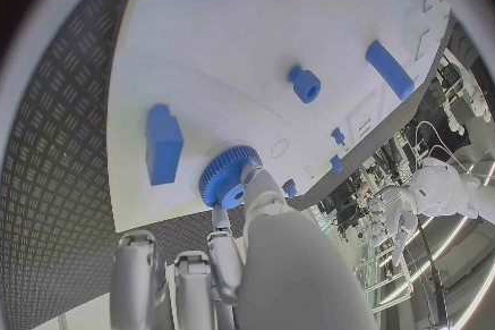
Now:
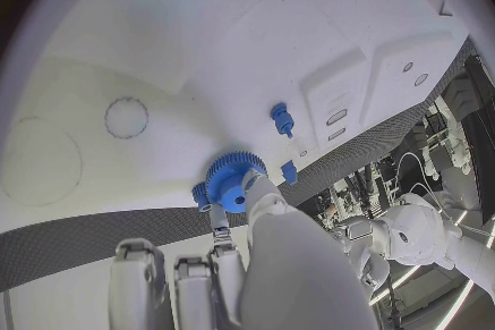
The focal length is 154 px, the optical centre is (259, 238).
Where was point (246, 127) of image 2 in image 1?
[319, 143]
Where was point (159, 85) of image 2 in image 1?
[296, 132]
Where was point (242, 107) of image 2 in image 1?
[321, 134]
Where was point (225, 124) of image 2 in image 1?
[312, 144]
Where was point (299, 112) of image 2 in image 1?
[344, 128]
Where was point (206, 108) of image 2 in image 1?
[307, 139]
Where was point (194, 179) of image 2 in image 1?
[286, 178]
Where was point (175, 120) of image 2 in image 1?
[294, 146]
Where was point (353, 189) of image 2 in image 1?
[382, 163]
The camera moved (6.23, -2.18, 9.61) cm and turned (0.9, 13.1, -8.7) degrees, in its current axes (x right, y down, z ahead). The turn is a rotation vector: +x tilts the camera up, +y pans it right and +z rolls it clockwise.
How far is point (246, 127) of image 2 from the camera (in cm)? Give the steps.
In image 1: (319, 143)
Lens distortion: too large to triangulate
Depth by eye ≈ 10.8 cm
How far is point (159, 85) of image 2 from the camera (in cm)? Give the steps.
In image 1: (296, 132)
Lens distortion: too large to triangulate
Depth by eye ≈ 4.8 cm
